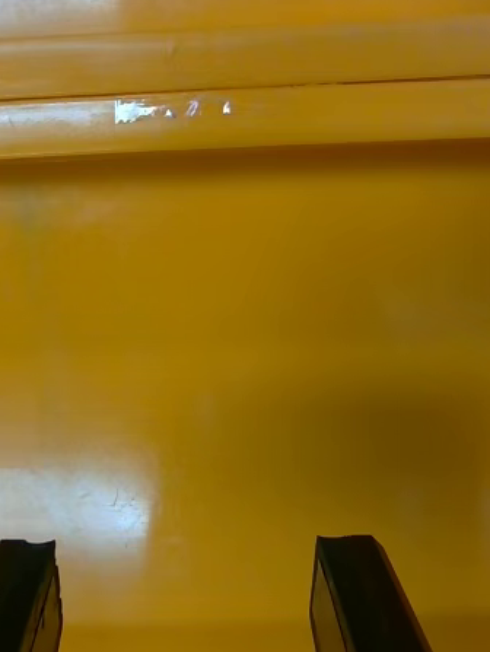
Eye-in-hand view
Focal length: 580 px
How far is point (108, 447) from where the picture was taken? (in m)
about 0.251 m
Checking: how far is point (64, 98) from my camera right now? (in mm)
about 146 mm
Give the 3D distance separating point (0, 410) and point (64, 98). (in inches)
about 5.9 in
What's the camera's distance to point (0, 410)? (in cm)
about 24.2 cm
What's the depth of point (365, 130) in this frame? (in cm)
about 15.4 cm
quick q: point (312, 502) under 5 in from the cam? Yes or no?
no
